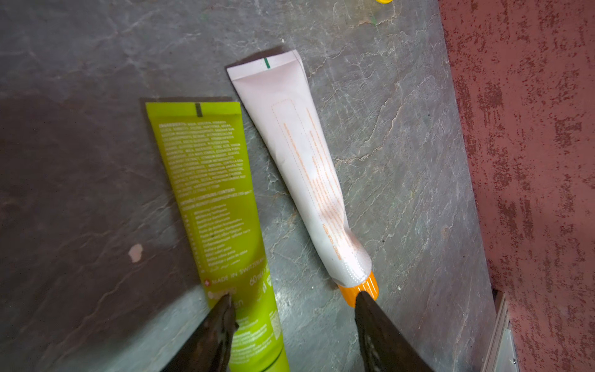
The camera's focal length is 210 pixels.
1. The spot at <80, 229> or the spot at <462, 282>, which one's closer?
spot at <80, 229>
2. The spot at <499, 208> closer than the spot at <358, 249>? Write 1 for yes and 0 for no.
0
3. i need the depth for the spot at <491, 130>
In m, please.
0.373
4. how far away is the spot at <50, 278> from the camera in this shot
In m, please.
0.081
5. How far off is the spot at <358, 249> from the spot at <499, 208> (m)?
0.442
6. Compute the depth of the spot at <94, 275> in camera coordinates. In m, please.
0.088
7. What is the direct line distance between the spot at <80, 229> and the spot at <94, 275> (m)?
0.019
